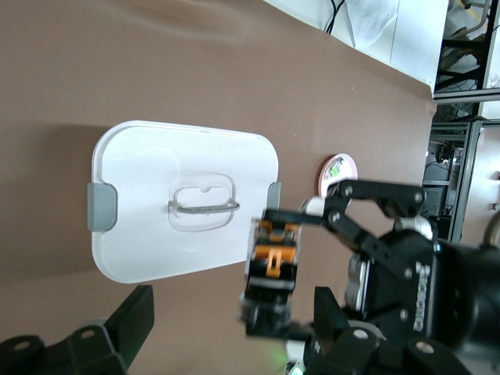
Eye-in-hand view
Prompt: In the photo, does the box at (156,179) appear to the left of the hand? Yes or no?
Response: Yes

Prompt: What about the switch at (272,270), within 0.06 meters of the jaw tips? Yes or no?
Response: Yes

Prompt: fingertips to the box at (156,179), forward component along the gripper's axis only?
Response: Around 0.282 meters to go.

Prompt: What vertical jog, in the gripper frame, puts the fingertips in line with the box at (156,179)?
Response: Shift 0.054 meters up.

